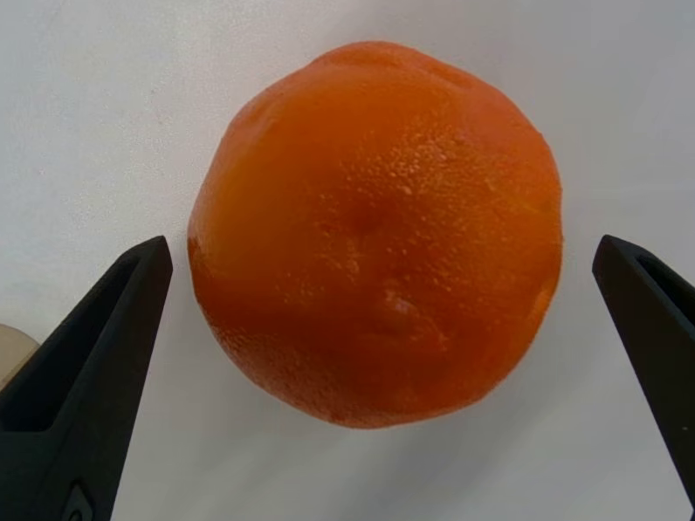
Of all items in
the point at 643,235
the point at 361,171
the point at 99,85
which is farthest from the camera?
the point at 643,235

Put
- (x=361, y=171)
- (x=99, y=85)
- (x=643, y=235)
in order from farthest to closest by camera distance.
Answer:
1. (x=643, y=235)
2. (x=99, y=85)
3. (x=361, y=171)

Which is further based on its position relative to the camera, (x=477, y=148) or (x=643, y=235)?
(x=643, y=235)

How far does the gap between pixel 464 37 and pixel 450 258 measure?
0.083 metres

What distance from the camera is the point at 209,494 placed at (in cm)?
17.7

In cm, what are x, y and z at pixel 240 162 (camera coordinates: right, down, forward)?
(-1.7, -1.5, 9.0)

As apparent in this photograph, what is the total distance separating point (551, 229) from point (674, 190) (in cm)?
9.3

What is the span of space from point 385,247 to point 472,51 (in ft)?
0.278

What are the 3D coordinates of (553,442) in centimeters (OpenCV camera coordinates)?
(6.8, 6.0, 18.3)

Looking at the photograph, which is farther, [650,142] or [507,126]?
[650,142]

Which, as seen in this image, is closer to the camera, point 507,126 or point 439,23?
point 507,126

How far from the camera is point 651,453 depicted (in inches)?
7.41

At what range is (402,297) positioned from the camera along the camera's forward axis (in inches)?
3.30

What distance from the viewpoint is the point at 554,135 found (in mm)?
153

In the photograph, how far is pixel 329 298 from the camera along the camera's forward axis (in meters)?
0.084

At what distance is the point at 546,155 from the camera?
0.310 ft

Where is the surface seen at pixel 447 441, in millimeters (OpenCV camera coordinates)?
(32, 58, 179)

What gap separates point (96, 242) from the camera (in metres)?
0.151

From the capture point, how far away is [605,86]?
0.150 metres

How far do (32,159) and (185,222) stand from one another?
0.133 ft

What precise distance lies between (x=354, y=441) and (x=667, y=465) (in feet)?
0.361

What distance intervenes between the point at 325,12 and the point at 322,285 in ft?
0.278

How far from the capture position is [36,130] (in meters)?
0.141
